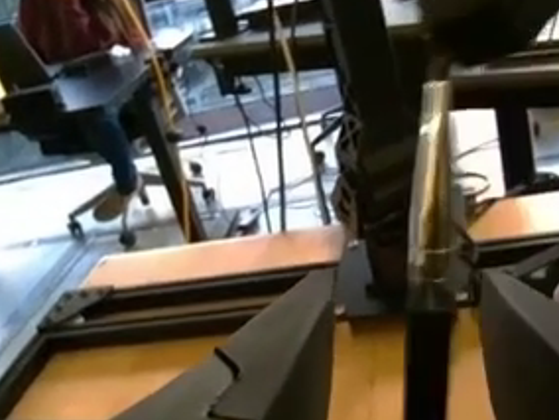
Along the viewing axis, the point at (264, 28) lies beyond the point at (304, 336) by 101.3cm.
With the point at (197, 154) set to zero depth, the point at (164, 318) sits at -251.3cm.
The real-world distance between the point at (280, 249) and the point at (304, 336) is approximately 62.4cm.
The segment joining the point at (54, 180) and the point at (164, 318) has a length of 334.4cm.
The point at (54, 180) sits 376.6cm from the camera.
